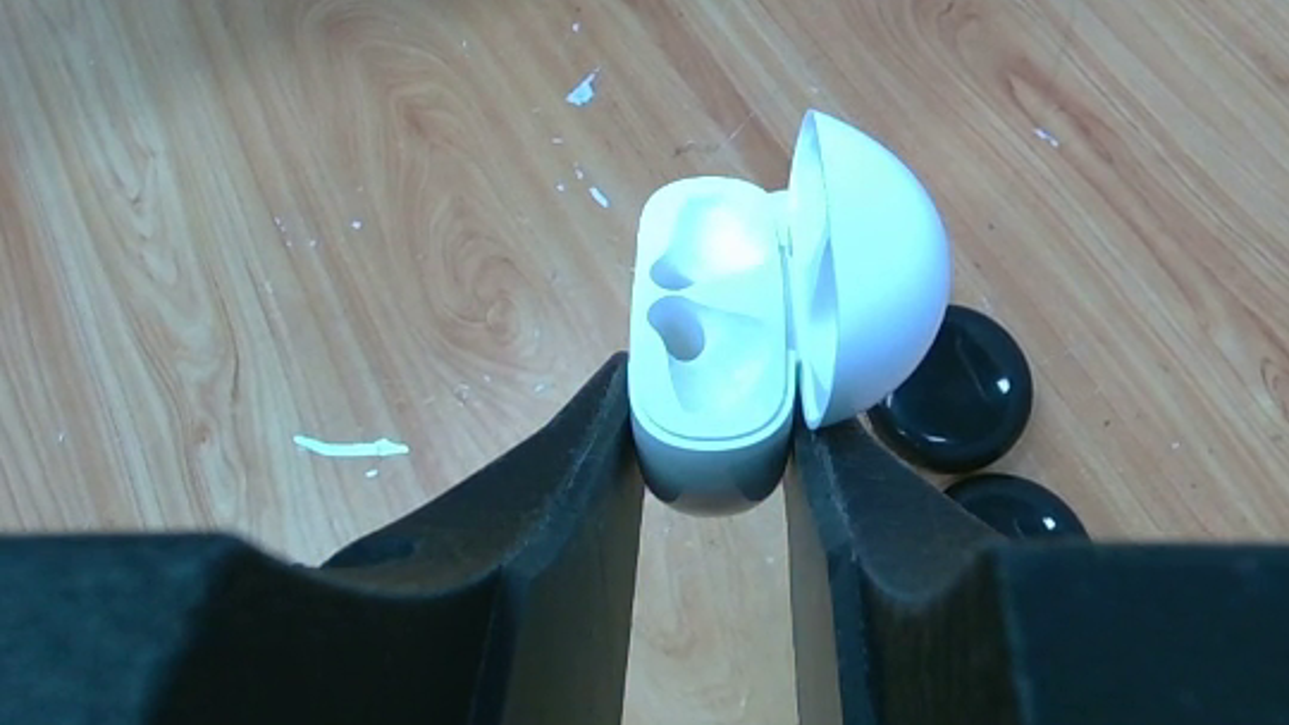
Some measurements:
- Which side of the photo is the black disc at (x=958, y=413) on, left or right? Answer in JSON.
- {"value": "right"}
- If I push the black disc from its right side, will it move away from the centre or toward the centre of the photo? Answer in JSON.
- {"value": "toward the centre"}
